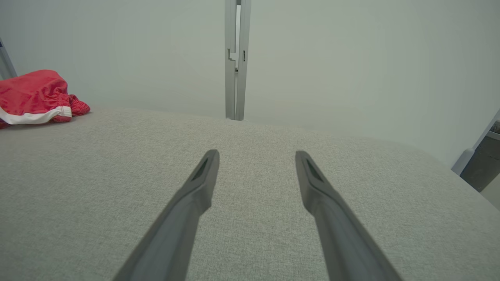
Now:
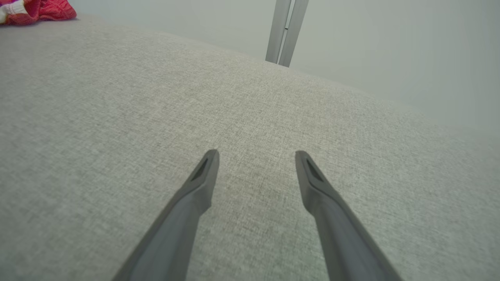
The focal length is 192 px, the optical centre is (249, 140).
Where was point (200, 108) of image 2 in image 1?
[191, 155]
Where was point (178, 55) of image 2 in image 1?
[170, 128]
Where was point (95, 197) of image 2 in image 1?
[158, 197]
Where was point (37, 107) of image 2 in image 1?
[109, 169]
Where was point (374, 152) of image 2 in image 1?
[277, 160]
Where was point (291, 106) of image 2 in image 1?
[237, 146]
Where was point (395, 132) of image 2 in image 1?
[291, 149]
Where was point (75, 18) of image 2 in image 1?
[89, 112]
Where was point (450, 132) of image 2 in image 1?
[327, 142]
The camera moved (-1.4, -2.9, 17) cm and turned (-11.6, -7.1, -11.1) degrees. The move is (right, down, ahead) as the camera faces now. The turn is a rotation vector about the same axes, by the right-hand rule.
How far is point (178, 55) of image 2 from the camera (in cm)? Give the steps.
Match in image 1: (170, 128)
Lens distortion: small
Corrected for the turn = (170, 128) rotated by (11.6, 7.1, 11.1) degrees = (201, 77)
Parallax in x = 201 - 178 = 23 px
Pixels from centre = 201 - 249 = -48 px
Depth = (focal length · move right - pixels from centre · move ahead) / parallax = (192 · (-1.4) - (-48) · 17) / 23 = (-268.8 - (-816)) / 23 = 547.2 / 23 = 23.8 cm
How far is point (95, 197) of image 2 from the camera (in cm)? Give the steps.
Match in image 1: (158, 197)
Lens distortion: small
Corrected for the turn = (158, 197) rotated by (11.6, 7.1, 11.1) degrees = (183, 140)
Parallax in x = 183 - 95 = 88 px
Pixels from centre = 183 - 249 = -66 px
Depth = (focal length · move right - pixels from centre · move ahead) / parallax = (192 · (-1.4) - (-66) · 17) / 88 = (-268.8 - (-1122)) / 88 = 853.2 / 88 = 9.7 cm
